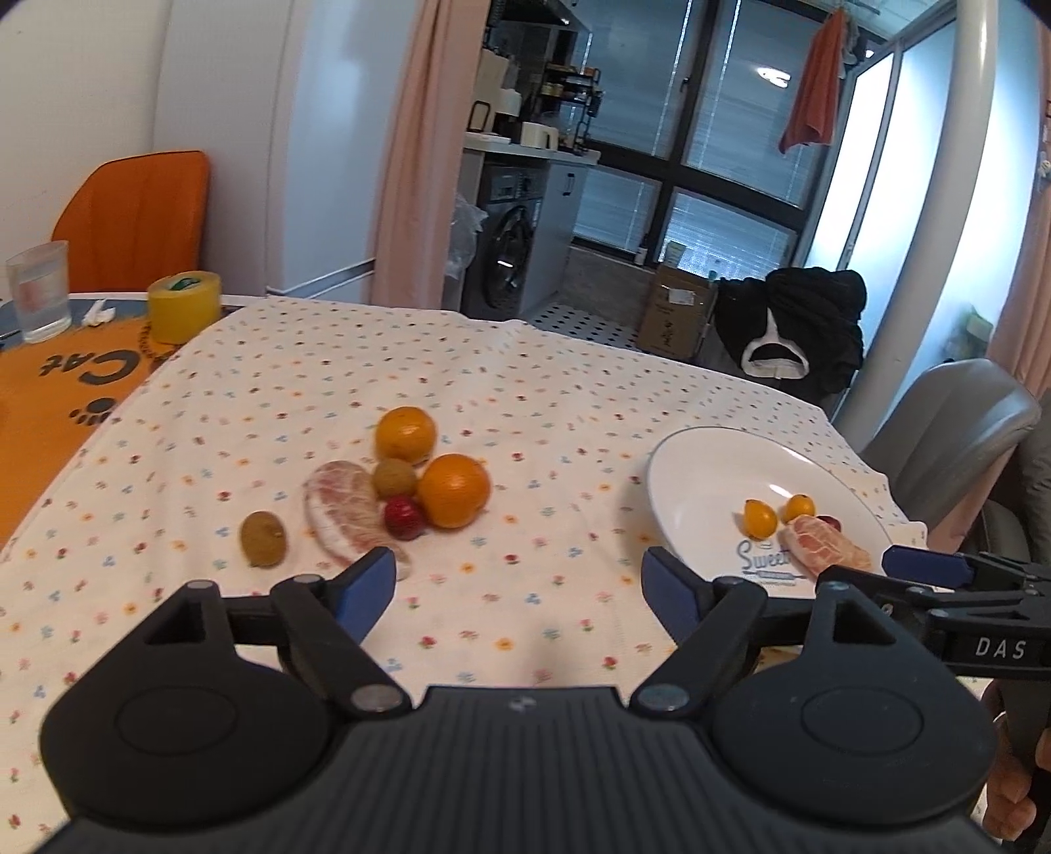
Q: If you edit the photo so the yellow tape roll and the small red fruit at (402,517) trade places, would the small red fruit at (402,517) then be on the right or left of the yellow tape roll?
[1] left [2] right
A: [1]
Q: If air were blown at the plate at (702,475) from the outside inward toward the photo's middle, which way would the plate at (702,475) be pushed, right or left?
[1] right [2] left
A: [2]
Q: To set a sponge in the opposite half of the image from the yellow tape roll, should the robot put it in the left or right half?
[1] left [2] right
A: [2]
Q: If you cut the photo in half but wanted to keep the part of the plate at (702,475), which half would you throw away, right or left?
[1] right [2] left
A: [2]
